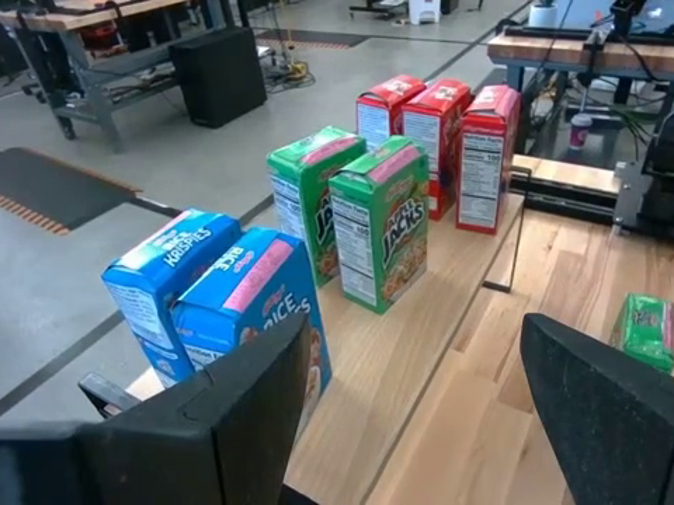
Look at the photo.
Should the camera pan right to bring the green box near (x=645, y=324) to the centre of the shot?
Yes.
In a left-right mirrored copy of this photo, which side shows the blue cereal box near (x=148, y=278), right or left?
Right.
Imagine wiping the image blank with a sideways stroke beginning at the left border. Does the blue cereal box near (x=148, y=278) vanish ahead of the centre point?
Yes.
